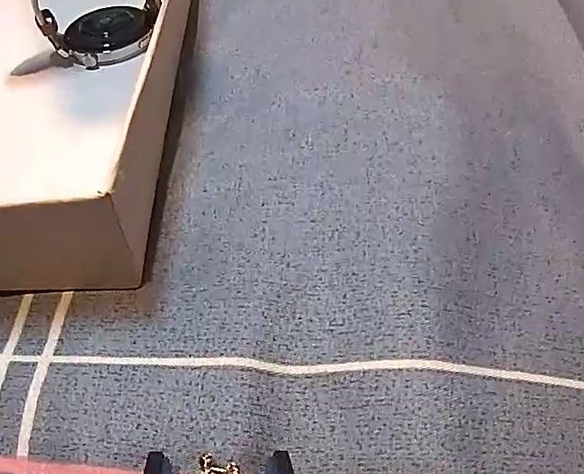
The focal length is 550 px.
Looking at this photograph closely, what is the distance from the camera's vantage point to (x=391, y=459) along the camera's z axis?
115 mm

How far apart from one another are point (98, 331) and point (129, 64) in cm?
12.4

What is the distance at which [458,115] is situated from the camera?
0.191 meters

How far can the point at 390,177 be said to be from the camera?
0.561 feet

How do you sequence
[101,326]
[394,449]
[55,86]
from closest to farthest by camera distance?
[394,449] → [101,326] → [55,86]

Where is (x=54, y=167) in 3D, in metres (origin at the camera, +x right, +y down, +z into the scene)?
(-0.081, -0.026, 0.177)

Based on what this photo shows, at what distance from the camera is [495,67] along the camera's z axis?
8.27 inches

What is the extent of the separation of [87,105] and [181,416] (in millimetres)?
132

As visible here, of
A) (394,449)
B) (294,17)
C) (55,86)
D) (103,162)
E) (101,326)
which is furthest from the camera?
(294,17)

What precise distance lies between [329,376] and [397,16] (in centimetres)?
17.3

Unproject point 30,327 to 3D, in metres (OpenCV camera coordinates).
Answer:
(-0.074, 0.024, 0.142)

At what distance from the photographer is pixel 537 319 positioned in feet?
0.465

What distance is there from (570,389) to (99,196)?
0.421 feet

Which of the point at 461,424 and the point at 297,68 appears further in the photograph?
the point at 297,68

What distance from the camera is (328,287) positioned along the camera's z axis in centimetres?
14.6

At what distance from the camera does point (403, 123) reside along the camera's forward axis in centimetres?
18.8

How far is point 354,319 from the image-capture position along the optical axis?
0.456ft

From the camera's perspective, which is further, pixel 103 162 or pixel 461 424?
pixel 103 162

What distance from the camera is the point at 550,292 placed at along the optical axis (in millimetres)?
148

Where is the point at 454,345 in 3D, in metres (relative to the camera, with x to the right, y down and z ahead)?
(0.042, 0.026, 0.134)

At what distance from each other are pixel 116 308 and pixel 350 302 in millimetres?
63

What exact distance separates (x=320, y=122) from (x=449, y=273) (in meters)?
0.071

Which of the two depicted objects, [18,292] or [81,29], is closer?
[18,292]
